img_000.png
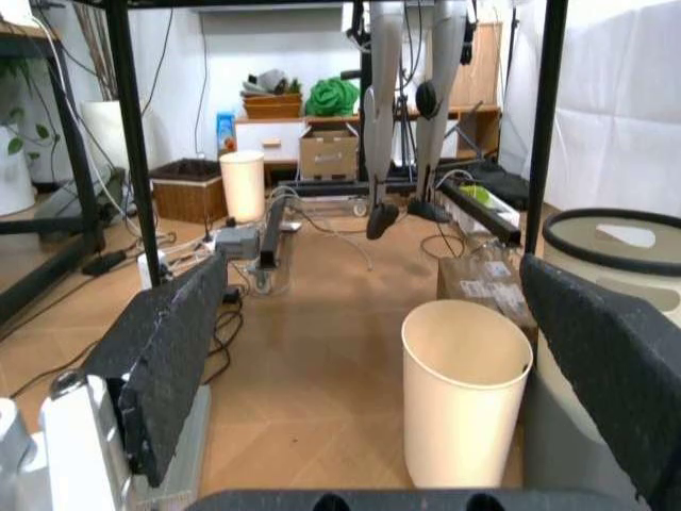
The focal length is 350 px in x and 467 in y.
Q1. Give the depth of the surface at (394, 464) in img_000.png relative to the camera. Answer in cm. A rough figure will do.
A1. ~74cm.

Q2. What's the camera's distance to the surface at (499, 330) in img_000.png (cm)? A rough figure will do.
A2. ~67cm.

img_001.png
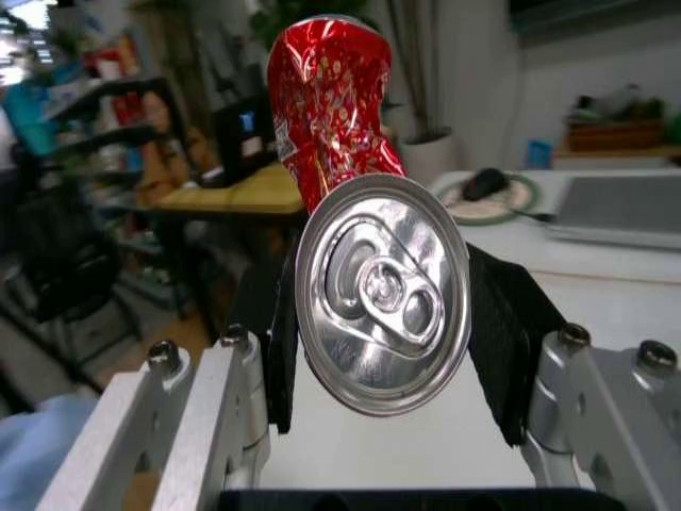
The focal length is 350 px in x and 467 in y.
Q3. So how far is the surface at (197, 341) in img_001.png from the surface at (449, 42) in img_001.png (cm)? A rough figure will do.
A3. ~223cm.

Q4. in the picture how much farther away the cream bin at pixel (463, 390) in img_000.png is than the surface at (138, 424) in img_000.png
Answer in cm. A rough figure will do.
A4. ~46cm.

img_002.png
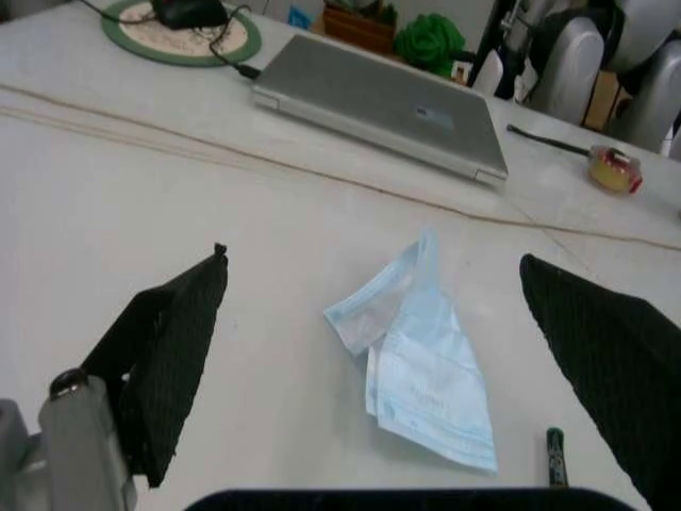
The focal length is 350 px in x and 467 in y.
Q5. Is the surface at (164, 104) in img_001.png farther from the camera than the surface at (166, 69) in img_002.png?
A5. Yes.

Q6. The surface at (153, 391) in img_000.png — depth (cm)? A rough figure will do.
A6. ~7cm.

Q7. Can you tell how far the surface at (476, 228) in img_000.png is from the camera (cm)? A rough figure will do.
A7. ~167cm.

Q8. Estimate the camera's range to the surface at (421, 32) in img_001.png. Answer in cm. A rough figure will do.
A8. ~234cm.

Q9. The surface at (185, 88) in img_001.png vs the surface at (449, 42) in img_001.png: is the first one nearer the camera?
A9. No.

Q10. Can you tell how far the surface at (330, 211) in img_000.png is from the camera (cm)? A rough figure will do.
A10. ~198cm.

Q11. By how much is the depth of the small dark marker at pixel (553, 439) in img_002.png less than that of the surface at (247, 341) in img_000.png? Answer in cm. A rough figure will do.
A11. 88cm.

